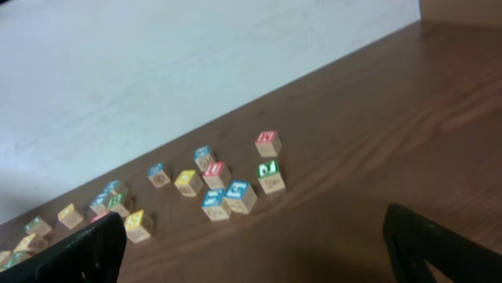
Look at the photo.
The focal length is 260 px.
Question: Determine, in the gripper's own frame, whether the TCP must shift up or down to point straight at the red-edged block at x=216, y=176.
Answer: Down.

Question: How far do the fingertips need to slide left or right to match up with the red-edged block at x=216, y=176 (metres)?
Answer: Left: 0.050 metres.

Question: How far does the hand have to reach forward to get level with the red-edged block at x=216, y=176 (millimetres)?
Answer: 258 millimetres.

